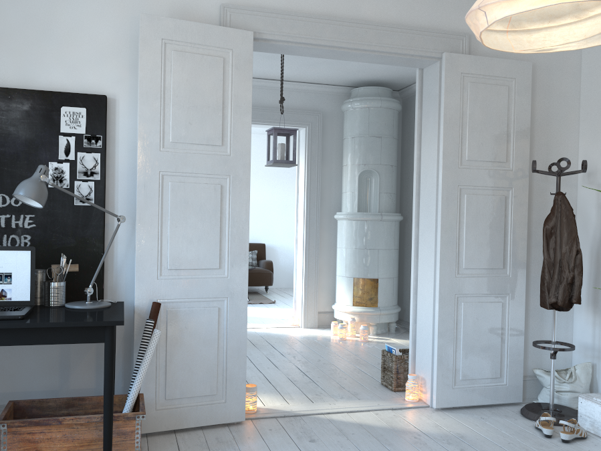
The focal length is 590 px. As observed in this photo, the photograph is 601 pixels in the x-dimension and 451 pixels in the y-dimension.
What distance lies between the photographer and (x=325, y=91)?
6.89 m

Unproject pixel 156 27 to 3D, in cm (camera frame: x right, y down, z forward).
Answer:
(-80, -109, 328)

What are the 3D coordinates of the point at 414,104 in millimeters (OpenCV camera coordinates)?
(1319, -1402, 6933)

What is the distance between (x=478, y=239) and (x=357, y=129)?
9.46ft

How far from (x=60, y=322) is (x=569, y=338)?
347cm

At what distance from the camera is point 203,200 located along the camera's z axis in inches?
134

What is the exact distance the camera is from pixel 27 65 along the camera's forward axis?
3.25m

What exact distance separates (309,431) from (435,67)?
2.49 meters

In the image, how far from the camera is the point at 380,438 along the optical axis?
338 centimetres

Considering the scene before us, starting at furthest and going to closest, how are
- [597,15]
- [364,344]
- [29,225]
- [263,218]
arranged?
[263,218], [364,344], [29,225], [597,15]

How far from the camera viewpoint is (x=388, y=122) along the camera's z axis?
258 inches

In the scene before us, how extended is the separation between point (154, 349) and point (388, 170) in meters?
4.09

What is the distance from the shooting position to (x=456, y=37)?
396cm

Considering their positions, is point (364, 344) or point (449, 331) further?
point (364, 344)

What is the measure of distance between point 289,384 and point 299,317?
2497 millimetres

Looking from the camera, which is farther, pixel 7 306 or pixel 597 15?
pixel 7 306

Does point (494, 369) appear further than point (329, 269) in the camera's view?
No

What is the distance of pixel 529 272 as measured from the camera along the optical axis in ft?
13.8

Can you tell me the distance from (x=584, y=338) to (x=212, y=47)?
10.5 feet

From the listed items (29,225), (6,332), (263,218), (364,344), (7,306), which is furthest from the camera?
(263,218)

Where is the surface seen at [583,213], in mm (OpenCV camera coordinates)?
(2005, -87, 4237)

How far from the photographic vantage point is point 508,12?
1.06m

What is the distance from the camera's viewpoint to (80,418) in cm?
276
